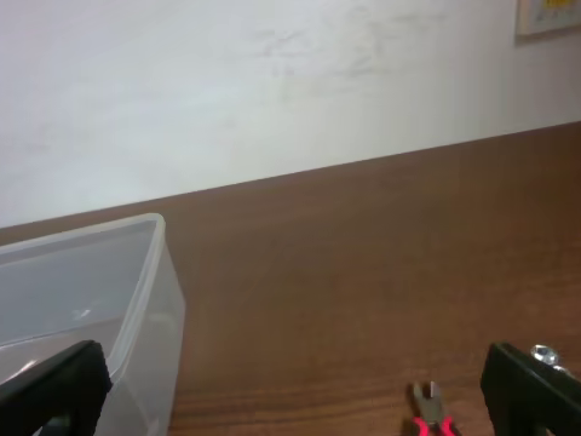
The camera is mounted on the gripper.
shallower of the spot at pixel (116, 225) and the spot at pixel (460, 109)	spot at pixel (116, 225)
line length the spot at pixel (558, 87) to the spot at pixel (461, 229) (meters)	0.313
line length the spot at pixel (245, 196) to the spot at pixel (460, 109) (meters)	0.336
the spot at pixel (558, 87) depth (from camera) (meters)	0.549
